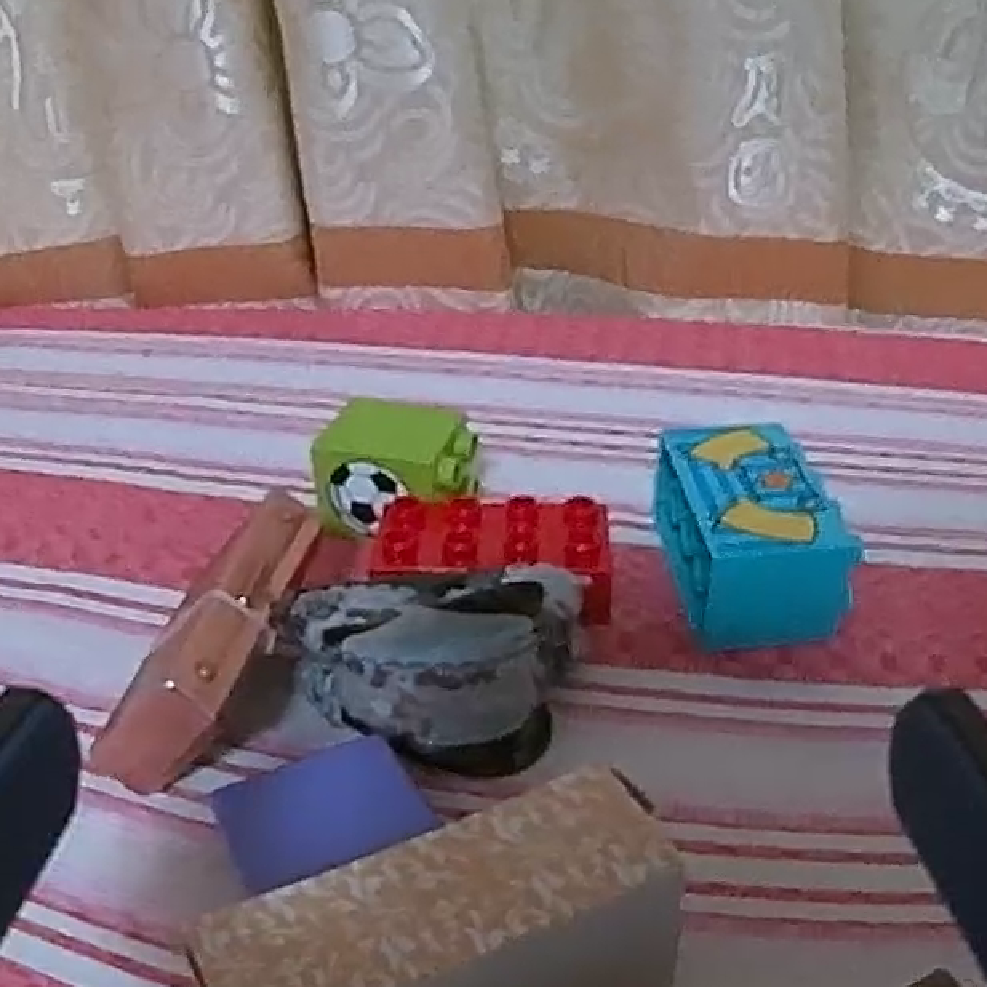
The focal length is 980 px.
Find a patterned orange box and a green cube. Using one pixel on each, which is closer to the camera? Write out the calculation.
Patterned orange box: at (439, 915), depth ≈ 13.4 cm
Green cube: at (395, 451), depth ≈ 27.8 cm
Comparison: 13.4 < 27.8
Closer to the camera: patterned orange box
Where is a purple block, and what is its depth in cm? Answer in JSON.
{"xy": [327, 816], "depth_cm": 17.6}
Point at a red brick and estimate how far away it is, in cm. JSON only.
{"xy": [491, 538], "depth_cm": 25.8}
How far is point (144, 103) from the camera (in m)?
0.410
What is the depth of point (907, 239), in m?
0.409
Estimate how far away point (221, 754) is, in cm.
21.5
